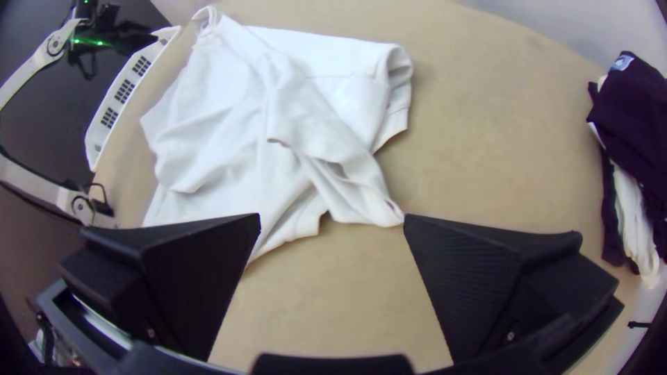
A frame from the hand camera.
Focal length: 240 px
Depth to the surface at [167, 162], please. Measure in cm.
Depth: 27.6 cm.

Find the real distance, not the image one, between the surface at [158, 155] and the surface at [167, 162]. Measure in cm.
It comes to 2.8 cm.

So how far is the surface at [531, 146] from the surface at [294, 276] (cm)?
It comes to 29.6 cm.

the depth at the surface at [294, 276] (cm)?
I'd say 22.0 cm.

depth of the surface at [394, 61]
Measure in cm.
The camera is 24.1 cm from the surface at [394, 61].

